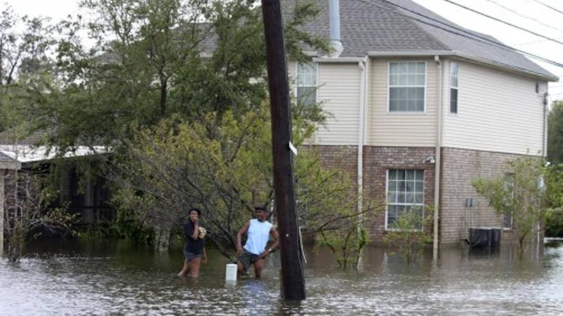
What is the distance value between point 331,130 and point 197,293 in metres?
16.6

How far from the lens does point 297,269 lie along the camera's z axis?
56.6 ft

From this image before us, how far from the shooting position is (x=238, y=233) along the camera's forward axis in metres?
21.7

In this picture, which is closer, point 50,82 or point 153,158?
point 153,158

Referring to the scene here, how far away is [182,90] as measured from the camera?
2908cm

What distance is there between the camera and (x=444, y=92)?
34.4m

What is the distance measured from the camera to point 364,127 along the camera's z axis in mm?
34844

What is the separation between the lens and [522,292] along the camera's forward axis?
20.4 m

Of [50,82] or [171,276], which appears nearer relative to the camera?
[171,276]

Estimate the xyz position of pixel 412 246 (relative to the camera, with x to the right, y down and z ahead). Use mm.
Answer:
(3611, 2442, 30016)

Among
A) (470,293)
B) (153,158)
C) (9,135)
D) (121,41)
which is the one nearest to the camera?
(470,293)

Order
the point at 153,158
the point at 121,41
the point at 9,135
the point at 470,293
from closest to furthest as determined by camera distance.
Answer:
the point at 470,293 → the point at 153,158 → the point at 121,41 → the point at 9,135

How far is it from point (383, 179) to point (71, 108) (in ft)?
35.0

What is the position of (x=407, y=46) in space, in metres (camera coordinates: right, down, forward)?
(3.98, -3.54, 34.56)

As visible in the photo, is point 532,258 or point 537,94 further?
point 537,94

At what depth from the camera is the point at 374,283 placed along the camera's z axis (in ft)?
71.3

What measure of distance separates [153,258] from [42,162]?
7154mm

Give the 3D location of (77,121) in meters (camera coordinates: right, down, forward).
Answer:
(-5.53, -0.99, 29.56)

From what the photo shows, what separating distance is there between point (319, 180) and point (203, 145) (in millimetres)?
2576

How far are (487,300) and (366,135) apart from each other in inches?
652

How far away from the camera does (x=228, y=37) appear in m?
29.7

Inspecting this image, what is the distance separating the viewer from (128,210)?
107ft

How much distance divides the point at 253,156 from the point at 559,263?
10.5m
